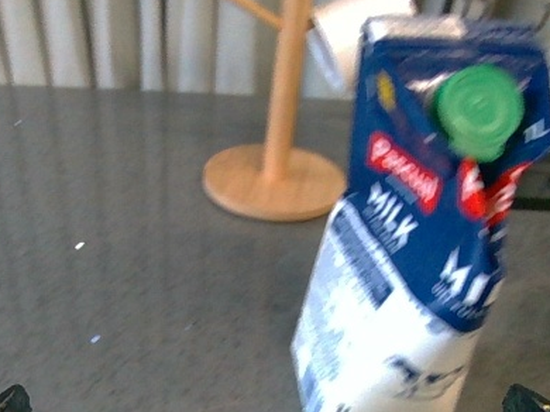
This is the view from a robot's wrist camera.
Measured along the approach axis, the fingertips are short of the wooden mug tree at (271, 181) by 15.4 in.
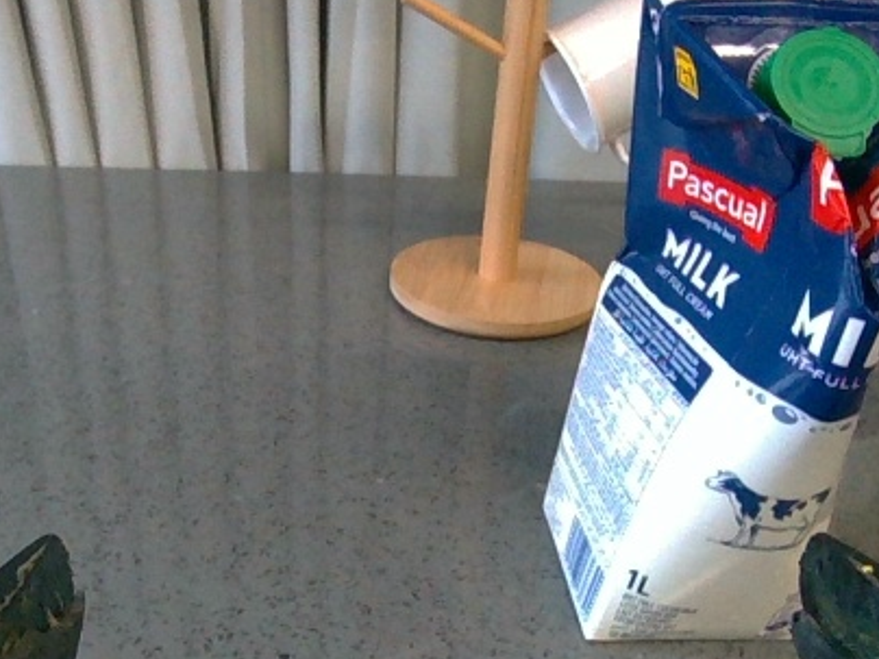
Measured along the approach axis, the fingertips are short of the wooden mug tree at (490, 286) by 15.1 in.
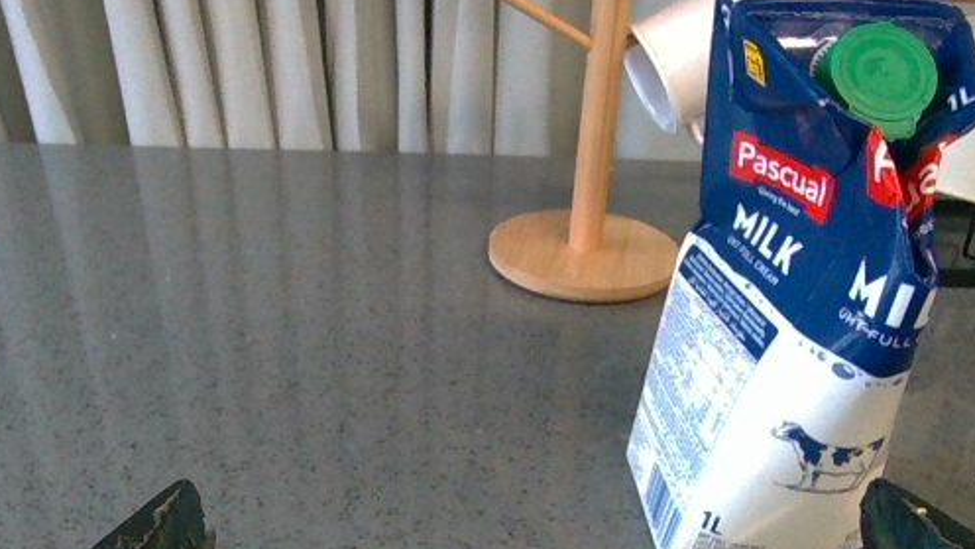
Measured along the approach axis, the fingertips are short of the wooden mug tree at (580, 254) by 15.2 in.
